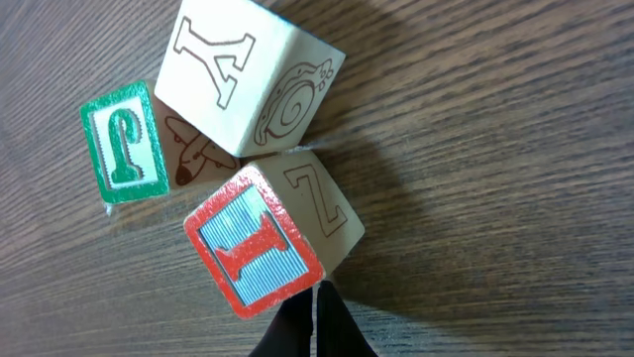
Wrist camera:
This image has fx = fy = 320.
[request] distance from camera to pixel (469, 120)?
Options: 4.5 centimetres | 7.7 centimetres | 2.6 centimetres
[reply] 7.7 centimetres
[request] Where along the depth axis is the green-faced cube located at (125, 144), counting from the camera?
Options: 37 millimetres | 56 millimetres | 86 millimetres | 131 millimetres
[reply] 86 millimetres
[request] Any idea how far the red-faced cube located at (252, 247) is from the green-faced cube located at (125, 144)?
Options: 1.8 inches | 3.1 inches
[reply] 1.8 inches
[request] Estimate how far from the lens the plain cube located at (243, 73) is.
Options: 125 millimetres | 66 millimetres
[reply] 66 millimetres
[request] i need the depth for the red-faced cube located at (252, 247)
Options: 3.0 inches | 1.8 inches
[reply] 3.0 inches
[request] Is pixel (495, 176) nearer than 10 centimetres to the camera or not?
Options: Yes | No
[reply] Yes
